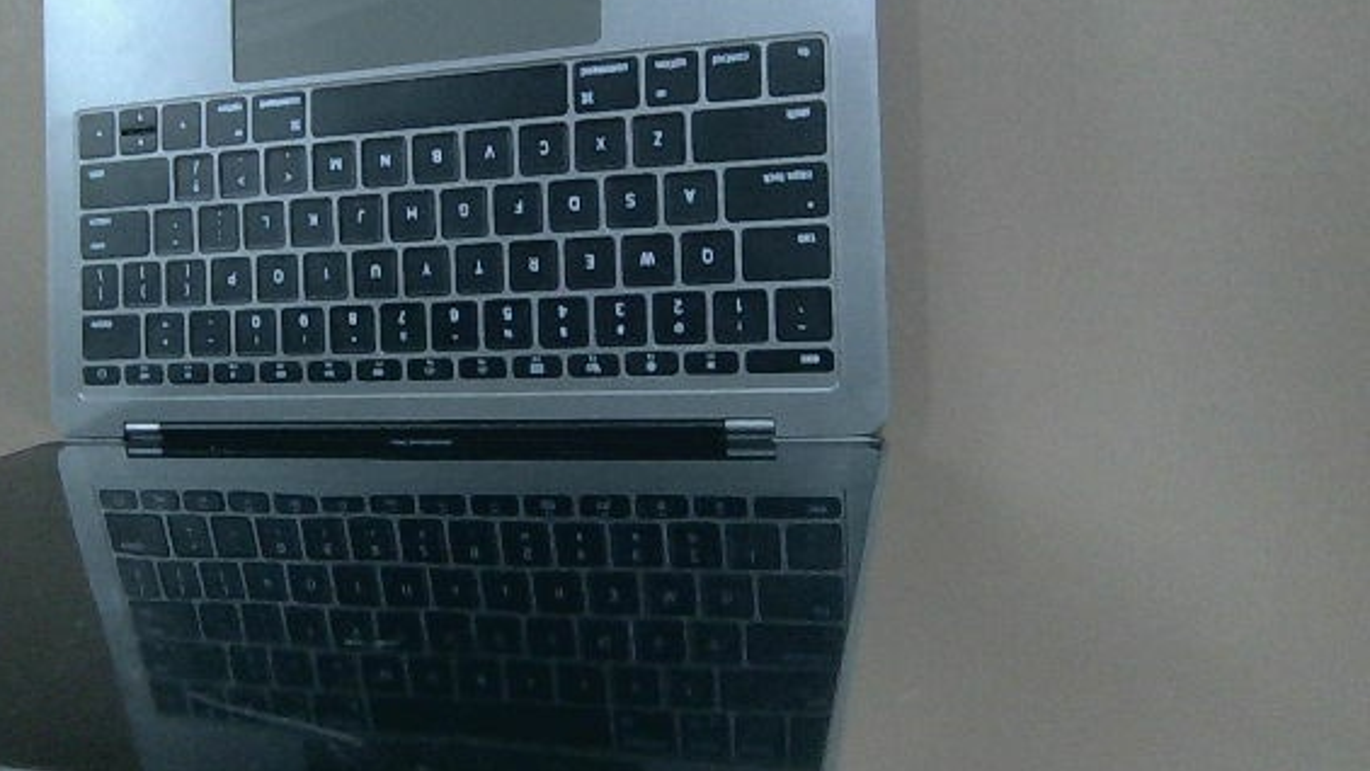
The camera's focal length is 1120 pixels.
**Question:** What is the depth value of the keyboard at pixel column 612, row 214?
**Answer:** roughly 357 mm

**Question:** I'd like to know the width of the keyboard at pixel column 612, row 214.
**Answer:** roughly 101 mm

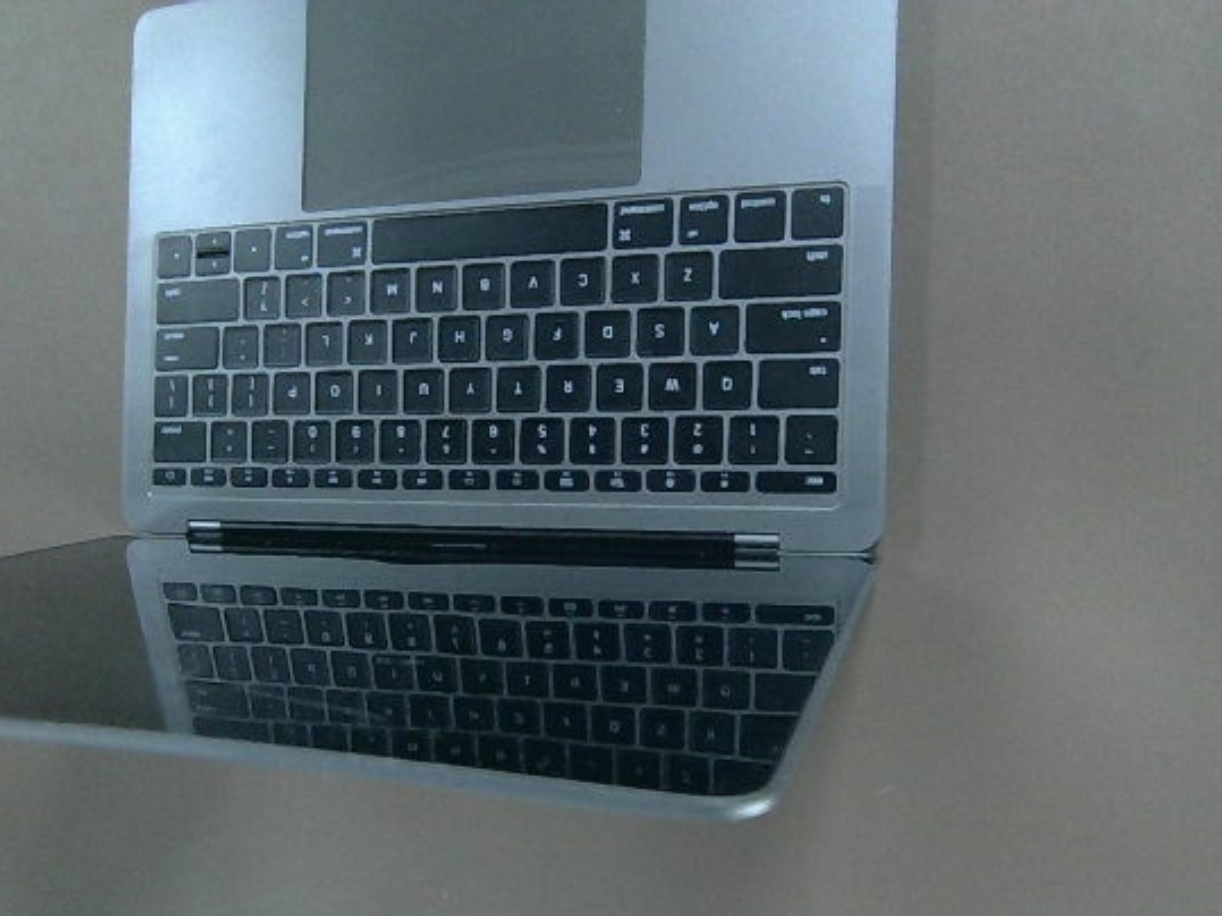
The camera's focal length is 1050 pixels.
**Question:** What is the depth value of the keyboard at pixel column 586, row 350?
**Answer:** roughly 369 mm

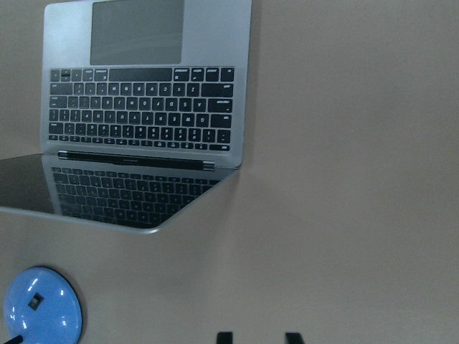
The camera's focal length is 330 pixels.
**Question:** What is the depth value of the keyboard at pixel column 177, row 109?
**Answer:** roughly 417 mm

